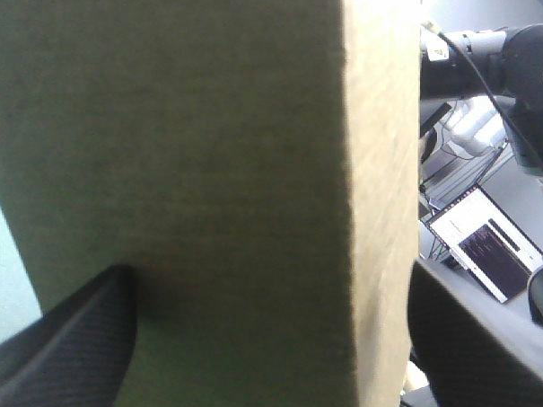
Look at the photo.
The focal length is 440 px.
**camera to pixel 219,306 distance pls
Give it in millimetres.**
The distance between the lens and pixel 219,306 is 113 mm.

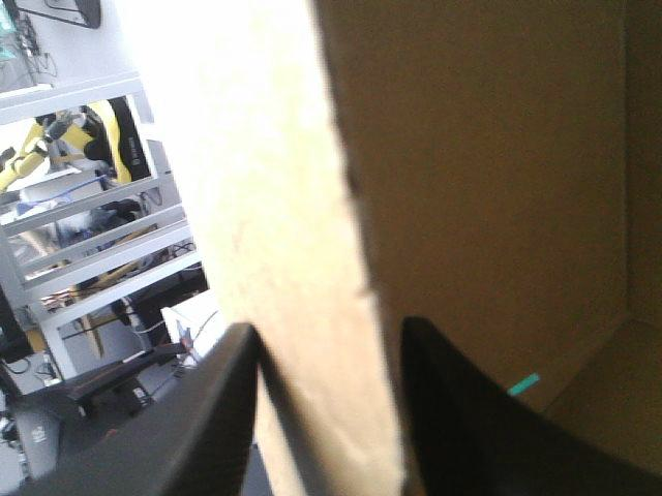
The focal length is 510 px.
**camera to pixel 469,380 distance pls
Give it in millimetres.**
The distance between the lens and pixel 469,380 is 88 mm.

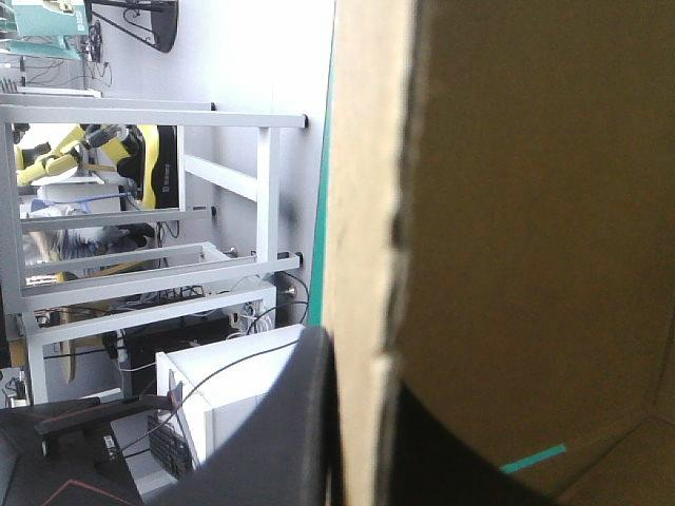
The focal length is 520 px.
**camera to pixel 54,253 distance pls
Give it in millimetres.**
The distance between the lens and pixel 54,253 is 3372 mm.

